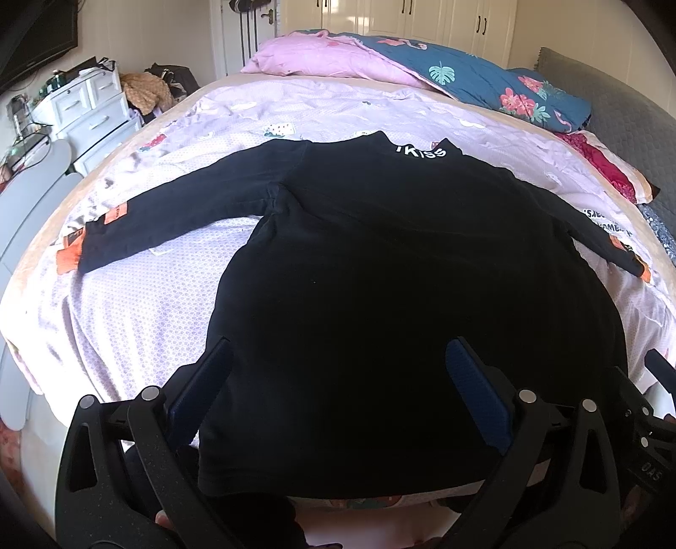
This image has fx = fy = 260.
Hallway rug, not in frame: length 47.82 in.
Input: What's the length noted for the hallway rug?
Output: 47.82 in
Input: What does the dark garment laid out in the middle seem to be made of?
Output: Soft knit fabric
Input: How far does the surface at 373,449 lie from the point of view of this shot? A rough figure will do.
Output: About 13 centimetres from the camera.
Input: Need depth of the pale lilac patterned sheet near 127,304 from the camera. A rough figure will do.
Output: Looks like 18 centimetres.
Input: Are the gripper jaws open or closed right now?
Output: The grippers look open, with nothing held between the jaws.
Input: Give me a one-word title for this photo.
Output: Laundry
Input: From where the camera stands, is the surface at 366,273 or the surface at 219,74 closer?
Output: The surface at 366,273 is closer.
